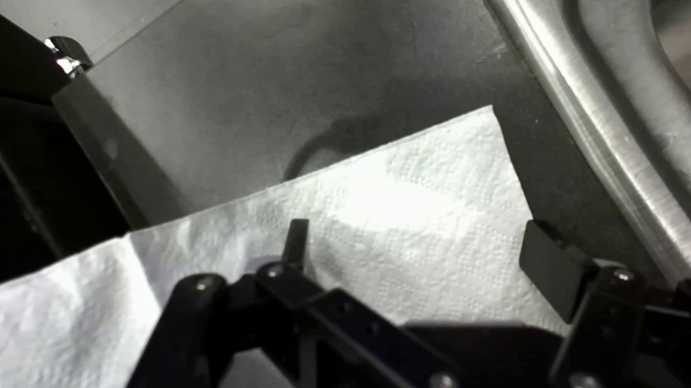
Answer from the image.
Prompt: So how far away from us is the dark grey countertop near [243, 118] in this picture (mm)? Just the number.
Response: 178

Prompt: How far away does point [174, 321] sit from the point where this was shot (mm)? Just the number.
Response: 93

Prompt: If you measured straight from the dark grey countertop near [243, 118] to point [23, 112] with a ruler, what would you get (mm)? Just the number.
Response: 98

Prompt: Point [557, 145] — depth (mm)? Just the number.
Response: 162

